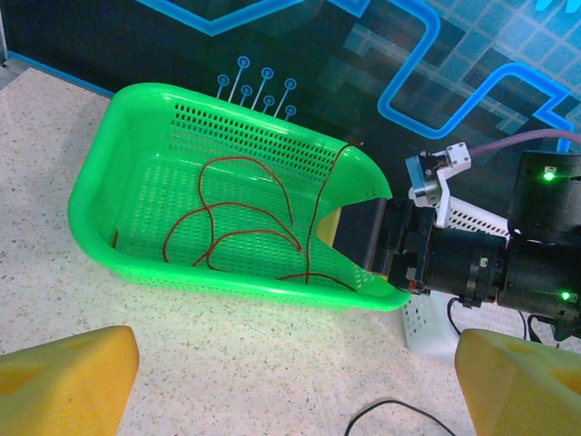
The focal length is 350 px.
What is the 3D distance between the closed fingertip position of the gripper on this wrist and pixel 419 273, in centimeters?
20.0

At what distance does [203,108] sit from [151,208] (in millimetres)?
144

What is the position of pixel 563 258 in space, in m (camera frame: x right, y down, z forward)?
(0.184, 0.028, 0.236)

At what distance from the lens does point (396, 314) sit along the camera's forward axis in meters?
0.505

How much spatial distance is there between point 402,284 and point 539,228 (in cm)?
10.5

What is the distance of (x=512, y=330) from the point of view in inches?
23.11

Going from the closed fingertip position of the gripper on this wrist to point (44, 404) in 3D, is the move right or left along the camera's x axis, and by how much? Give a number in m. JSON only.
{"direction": "left", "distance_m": 0.044}

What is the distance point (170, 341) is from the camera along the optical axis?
0.356 metres

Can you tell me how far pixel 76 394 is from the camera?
7.0cm

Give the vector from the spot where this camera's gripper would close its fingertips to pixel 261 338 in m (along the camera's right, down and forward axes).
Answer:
(-0.034, 0.102, 0.306)

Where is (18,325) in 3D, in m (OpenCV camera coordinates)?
(-0.241, 0.096, 0.310)

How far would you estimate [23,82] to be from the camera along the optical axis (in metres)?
0.472

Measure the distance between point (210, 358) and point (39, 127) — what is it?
1.167 ft

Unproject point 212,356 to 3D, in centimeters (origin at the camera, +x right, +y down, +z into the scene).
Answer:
(-8.0, 14.4, 36.5)

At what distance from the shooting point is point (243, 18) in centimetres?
45.8

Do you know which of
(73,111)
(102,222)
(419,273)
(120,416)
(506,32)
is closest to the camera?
(120,416)

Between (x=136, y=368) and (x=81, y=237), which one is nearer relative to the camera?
(x=136, y=368)

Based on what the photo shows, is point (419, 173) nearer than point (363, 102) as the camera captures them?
Yes

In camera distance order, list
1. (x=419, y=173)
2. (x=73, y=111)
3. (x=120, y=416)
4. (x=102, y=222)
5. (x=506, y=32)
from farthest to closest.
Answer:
(x=73, y=111), (x=506, y=32), (x=102, y=222), (x=419, y=173), (x=120, y=416)

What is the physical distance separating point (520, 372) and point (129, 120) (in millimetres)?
420

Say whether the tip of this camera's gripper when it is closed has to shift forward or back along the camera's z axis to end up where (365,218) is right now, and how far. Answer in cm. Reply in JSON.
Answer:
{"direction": "forward", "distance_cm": 19.1}

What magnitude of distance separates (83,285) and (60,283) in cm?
2.1

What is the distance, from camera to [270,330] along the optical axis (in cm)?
41.0

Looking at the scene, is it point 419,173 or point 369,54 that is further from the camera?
point 369,54

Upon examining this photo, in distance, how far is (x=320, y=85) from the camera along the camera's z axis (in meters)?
0.519

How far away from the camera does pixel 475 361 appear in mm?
84
